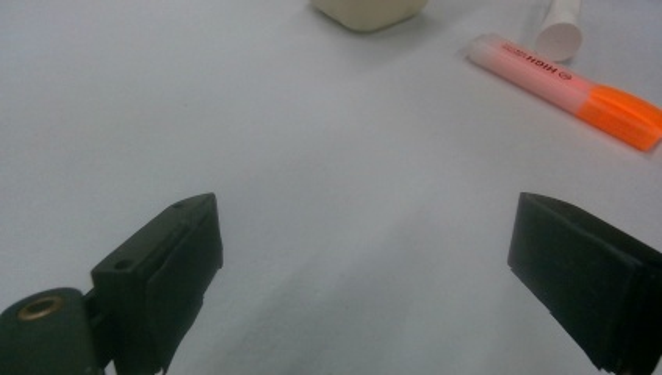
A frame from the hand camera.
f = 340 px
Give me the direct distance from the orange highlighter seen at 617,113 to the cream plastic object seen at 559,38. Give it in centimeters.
7.3 centimeters
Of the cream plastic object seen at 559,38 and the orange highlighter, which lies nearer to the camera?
The orange highlighter
